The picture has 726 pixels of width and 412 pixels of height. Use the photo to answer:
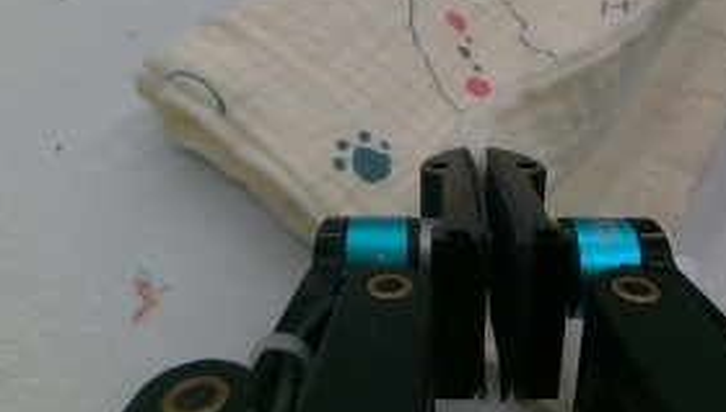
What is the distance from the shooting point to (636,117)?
16.8 centimetres

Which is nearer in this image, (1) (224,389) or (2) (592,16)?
(1) (224,389)

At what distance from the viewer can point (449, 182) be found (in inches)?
3.76

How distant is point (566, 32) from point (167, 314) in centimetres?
15.2

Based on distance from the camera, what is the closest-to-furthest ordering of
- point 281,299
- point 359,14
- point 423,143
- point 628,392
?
point 628,392 → point 281,299 → point 423,143 → point 359,14

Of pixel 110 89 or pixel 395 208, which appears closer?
pixel 395 208

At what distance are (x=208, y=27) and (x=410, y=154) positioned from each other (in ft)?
0.23

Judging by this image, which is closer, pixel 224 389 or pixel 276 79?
pixel 224 389

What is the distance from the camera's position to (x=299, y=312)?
0.08 m

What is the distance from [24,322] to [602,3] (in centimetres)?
20.1

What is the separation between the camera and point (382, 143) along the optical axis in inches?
5.99

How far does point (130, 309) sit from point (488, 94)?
0.367 ft

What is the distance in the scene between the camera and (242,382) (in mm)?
60

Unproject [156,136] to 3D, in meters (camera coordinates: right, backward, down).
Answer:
(-0.057, -0.163, -0.020)

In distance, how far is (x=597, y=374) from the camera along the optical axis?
6.9 centimetres

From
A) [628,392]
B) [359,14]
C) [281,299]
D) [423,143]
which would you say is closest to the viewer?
[628,392]

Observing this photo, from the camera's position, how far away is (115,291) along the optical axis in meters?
0.14

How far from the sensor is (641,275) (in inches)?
2.79

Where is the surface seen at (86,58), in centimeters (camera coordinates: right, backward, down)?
(-8.5, -18.0, -4.6)

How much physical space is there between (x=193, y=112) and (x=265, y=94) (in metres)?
0.02

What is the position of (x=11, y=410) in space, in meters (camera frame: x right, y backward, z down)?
(-0.070, -0.124, 0.041)

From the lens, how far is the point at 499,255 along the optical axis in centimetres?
8.7

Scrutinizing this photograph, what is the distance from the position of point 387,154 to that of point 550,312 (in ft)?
0.26
